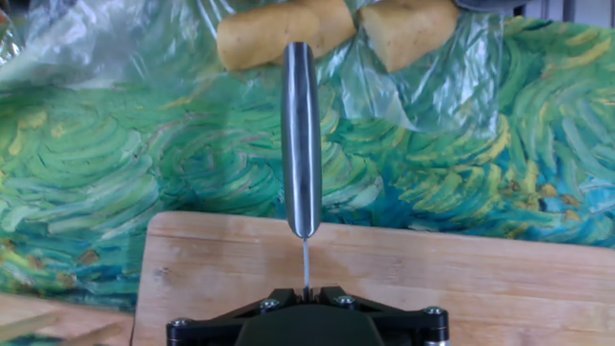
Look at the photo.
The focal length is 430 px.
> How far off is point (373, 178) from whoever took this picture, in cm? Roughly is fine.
Looks like 33 cm.
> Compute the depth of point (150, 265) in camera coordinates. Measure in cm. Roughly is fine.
Maybe 30 cm.
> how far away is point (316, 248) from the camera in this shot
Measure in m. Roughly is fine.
Maybe 0.30 m.
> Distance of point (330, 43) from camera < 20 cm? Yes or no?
no
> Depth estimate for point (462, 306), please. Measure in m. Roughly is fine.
That's 0.29 m.
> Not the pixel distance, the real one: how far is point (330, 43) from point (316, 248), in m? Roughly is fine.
0.16 m or so.
